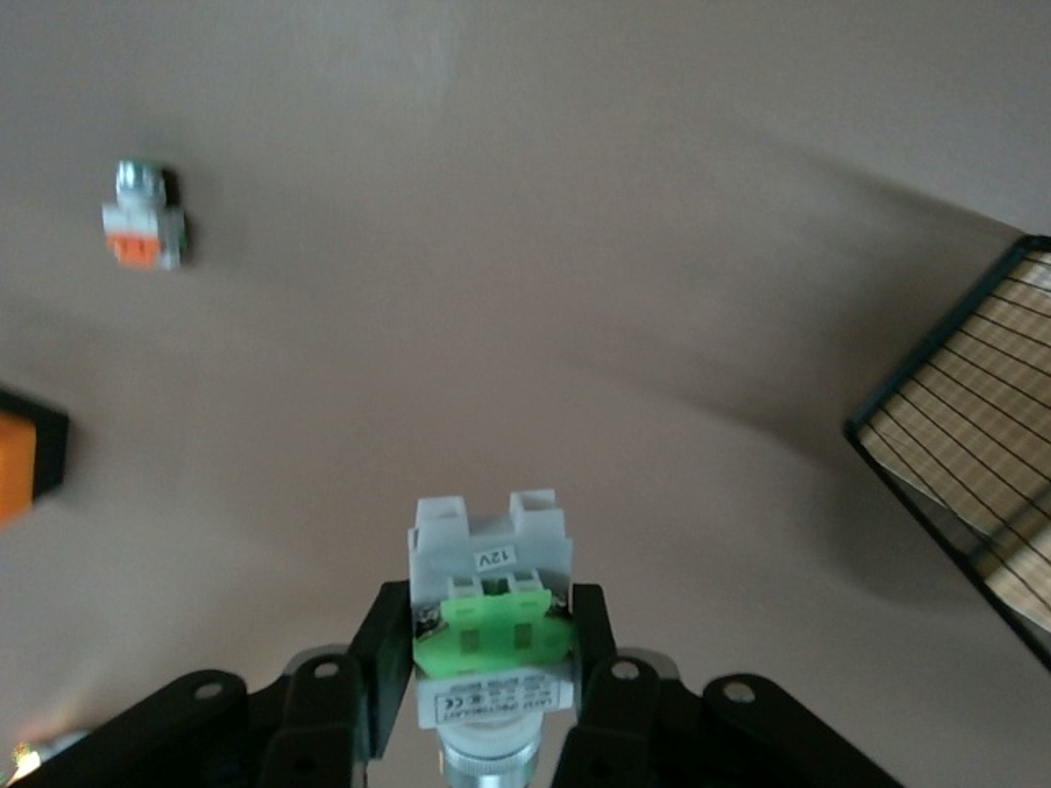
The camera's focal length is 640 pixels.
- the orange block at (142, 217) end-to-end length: 2.6 inches
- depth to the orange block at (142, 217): 15.7 inches
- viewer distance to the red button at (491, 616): 5.5 inches
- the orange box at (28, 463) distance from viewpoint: 18.4 inches
